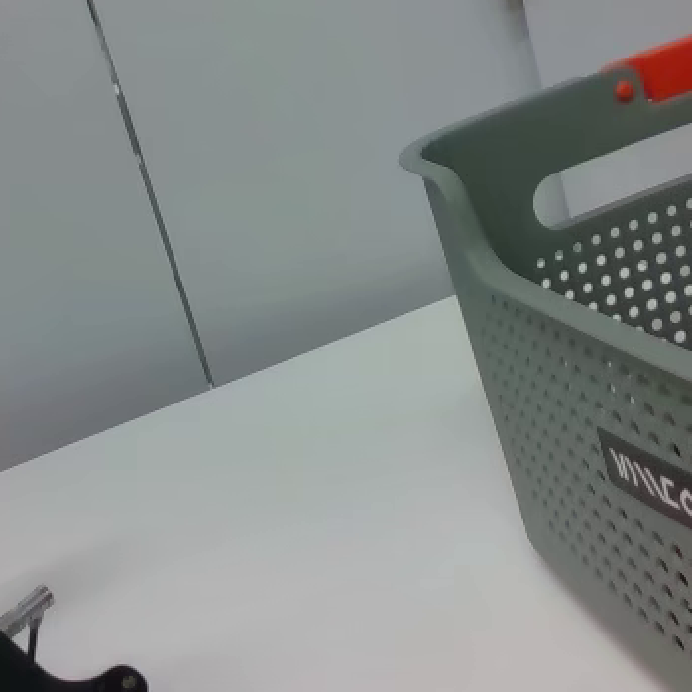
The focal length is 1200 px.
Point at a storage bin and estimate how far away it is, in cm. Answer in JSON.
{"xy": [677, 397], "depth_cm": 35.3}
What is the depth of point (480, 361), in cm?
50.5
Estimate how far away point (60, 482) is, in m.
0.769
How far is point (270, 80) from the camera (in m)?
0.882
